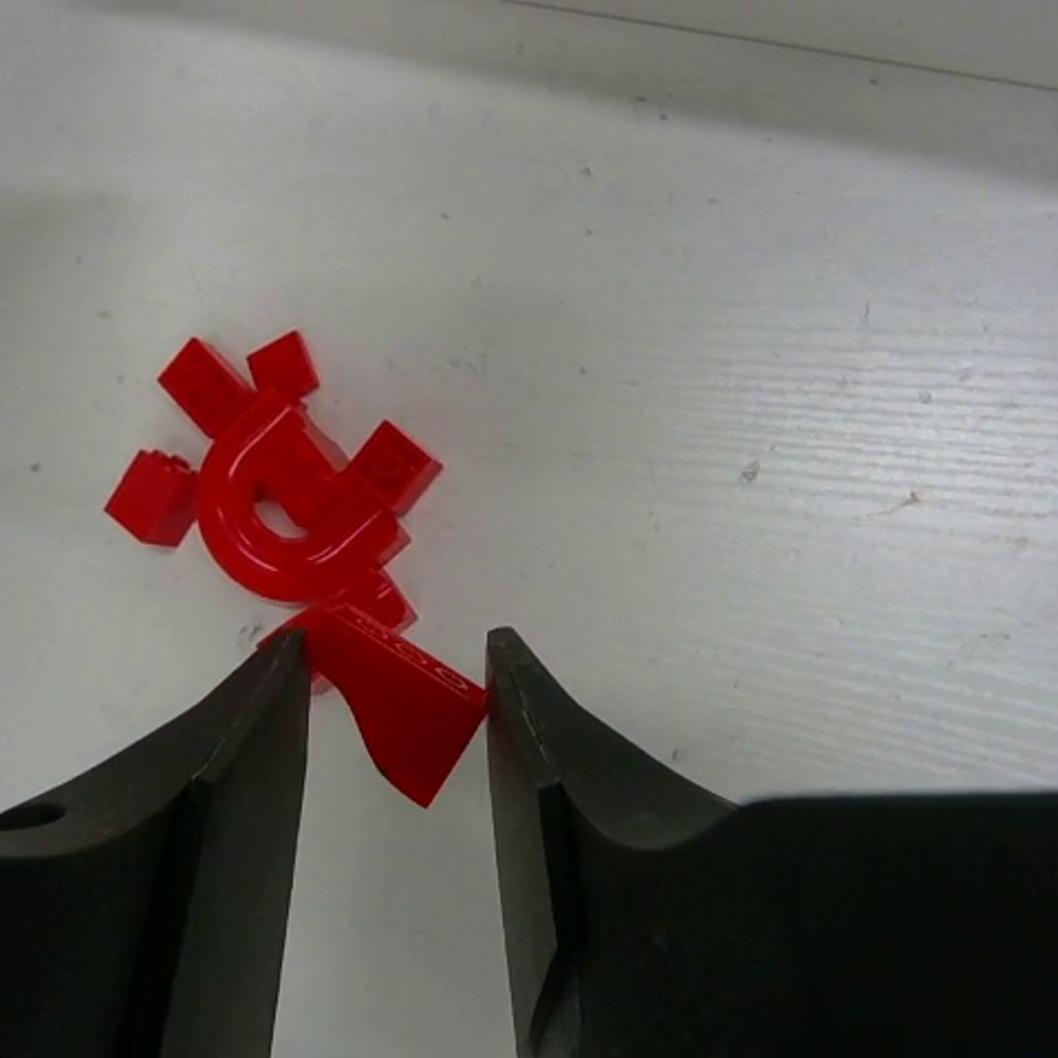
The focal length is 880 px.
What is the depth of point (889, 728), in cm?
17.9
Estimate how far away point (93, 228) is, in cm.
25.6
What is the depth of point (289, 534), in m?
0.221
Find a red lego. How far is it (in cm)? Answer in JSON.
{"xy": [281, 364], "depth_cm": 22.6}
